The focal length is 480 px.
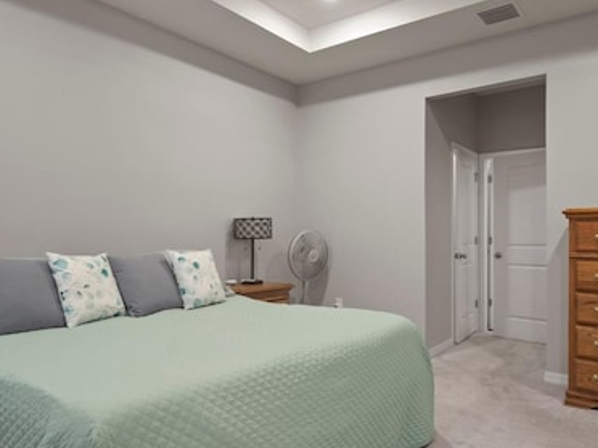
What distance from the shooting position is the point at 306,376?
1754 mm

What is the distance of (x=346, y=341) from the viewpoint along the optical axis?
2.05m

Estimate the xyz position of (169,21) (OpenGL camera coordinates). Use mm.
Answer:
(-951, 1477, -3606)

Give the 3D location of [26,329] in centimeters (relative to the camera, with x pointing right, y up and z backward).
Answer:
(-126, -49, -218)

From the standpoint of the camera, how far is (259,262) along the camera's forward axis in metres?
4.52

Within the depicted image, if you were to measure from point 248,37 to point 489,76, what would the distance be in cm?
193

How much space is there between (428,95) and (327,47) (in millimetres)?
957

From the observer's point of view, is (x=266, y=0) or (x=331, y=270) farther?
(x=331, y=270)

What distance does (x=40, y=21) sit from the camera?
3011 millimetres

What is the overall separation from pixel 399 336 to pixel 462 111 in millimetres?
3306

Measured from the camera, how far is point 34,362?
5.33ft

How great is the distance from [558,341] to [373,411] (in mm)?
2115

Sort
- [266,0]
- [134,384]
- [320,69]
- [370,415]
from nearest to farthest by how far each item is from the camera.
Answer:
[134,384] < [370,415] < [266,0] < [320,69]

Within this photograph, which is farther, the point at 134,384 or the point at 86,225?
the point at 86,225

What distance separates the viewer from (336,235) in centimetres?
469

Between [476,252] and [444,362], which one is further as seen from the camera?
[476,252]

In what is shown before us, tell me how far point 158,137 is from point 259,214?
124cm

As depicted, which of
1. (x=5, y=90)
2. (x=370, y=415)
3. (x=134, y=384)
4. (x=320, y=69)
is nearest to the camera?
(x=134, y=384)

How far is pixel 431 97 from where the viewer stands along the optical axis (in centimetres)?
422

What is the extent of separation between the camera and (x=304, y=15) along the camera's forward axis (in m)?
3.94

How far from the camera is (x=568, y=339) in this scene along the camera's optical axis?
10.5 feet

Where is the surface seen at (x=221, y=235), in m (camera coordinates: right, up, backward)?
(-0.67, -0.10, -4.13)

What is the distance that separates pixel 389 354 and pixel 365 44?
2746 millimetres
